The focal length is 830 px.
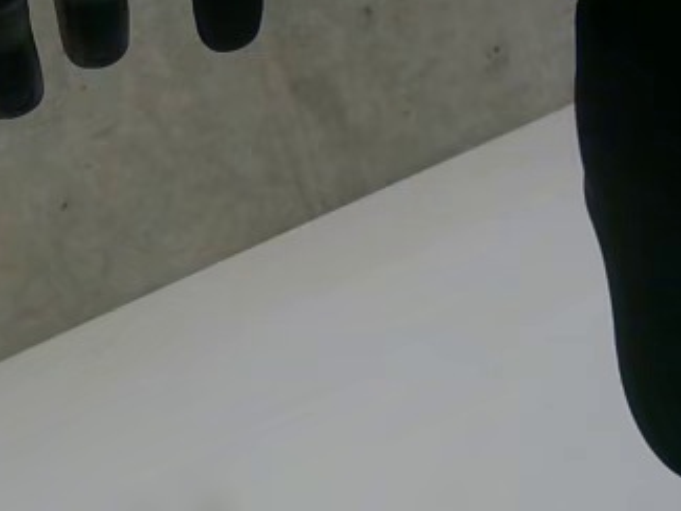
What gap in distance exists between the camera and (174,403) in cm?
55.8

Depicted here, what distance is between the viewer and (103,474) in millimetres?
503

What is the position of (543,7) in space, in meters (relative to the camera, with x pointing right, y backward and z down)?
(0.187, -0.820, -0.229)

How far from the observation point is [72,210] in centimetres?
68.2

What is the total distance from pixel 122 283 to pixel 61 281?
0.052 m

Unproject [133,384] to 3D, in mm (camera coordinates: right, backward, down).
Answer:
(-152, -588, 94)

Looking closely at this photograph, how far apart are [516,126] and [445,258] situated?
0.785 ft

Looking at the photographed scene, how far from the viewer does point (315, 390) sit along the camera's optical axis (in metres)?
0.535

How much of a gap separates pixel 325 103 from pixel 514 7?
203 mm

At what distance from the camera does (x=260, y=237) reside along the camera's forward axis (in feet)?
2.466

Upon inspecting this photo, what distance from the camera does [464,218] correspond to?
2.293 ft

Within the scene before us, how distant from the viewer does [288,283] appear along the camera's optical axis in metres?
0.674

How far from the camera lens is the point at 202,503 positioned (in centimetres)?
46.1

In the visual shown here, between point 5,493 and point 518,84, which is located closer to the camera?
point 5,493

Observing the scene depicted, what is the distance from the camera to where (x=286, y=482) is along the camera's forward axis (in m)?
0.462

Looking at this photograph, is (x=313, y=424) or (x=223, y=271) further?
(x=223, y=271)

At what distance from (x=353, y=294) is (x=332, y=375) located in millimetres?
105

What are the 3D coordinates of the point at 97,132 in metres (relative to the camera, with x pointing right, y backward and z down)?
(-0.201, -0.678, -0.101)

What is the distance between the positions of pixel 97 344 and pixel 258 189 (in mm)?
202

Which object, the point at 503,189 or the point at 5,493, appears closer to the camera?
the point at 5,493

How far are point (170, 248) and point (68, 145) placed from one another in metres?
0.123
